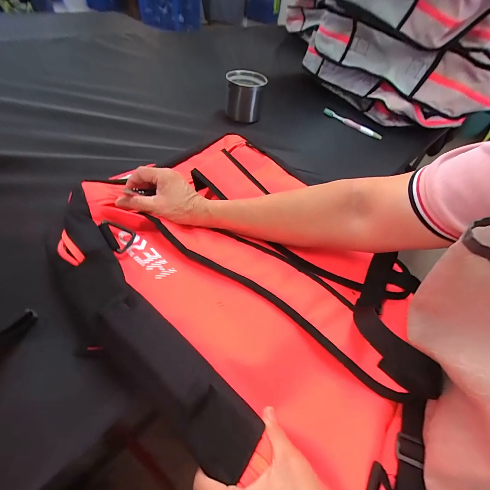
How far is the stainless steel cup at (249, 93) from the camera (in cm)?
70.3
